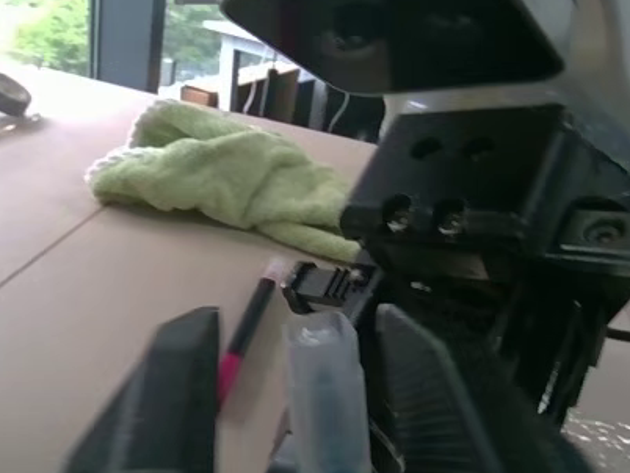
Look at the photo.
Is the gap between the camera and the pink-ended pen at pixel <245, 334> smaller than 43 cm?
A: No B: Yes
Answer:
B: Yes
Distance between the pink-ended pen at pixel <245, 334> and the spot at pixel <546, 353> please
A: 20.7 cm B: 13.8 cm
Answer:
A: 20.7 cm
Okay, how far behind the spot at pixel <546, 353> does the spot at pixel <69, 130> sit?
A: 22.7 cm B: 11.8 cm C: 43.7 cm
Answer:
C: 43.7 cm
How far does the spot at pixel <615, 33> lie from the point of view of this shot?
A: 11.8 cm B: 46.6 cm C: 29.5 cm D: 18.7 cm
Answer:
A: 11.8 cm
